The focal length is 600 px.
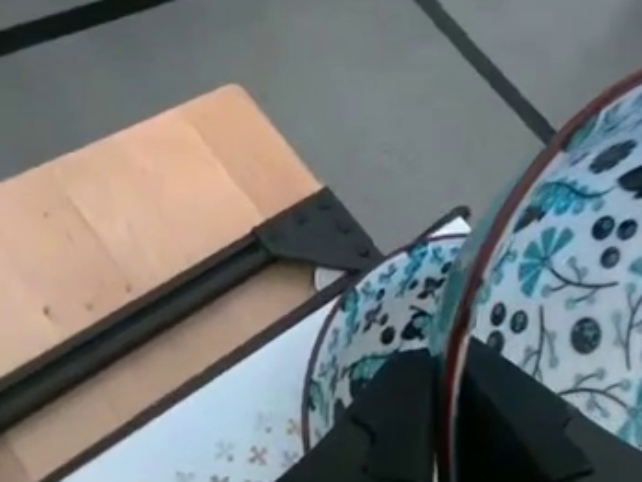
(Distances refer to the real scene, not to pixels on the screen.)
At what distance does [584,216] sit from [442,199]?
1326 mm

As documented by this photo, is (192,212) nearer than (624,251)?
No

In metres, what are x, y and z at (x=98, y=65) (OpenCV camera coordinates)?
(-0.488, -0.387, 1.371)

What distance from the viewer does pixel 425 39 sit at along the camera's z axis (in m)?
1.67

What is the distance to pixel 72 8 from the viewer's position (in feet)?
4.65

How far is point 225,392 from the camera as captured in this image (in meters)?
0.22

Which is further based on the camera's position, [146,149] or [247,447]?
[146,149]

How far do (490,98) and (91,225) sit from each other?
1.47 m

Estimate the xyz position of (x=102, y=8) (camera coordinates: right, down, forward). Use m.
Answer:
(-0.504, -0.539, 1.441)

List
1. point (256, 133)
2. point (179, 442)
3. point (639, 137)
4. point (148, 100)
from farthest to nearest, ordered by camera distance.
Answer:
point (148, 100) > point (256, 133) > point (179, 442) > point (639, 137)

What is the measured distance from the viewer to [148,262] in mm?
354

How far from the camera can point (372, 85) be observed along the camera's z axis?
1.55 meters

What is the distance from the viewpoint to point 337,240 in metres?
0.36

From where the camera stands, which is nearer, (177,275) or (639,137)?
(639,137)

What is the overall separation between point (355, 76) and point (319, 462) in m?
1.55

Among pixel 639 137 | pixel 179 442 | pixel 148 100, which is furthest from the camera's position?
pixel 148 100

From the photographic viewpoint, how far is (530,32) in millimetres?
1824

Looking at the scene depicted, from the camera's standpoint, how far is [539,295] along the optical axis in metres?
0.14

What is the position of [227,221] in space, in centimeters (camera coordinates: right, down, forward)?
(-5.7, -1.2, 37.6)

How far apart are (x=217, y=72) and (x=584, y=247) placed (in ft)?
4.59

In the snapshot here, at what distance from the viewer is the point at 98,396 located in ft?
1.04

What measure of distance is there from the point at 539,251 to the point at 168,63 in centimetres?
140.7

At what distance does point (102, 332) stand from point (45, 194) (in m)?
0.09
